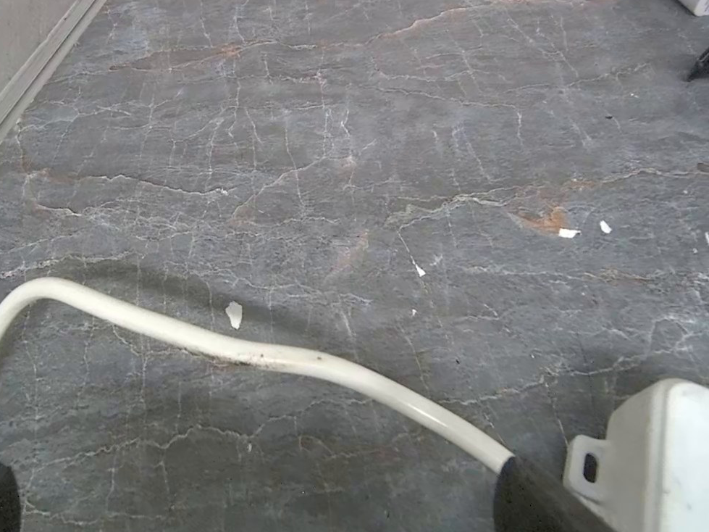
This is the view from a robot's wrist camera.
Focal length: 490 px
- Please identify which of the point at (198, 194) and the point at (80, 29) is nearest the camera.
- the point at (198, 194)
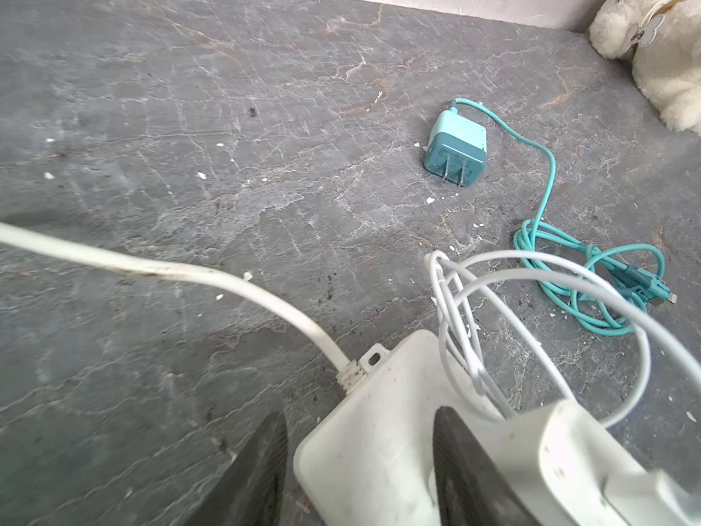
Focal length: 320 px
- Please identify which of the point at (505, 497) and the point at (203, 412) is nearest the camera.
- the point at (505, 497)
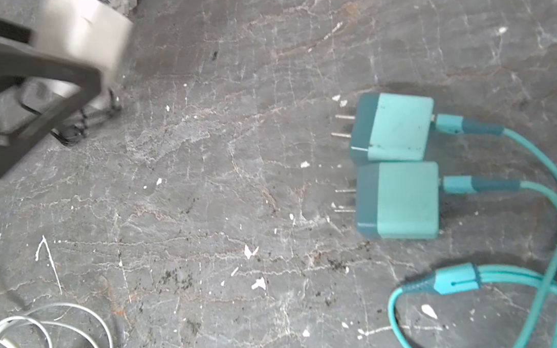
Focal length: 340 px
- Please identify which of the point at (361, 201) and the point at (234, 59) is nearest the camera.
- the point at (361, 201)
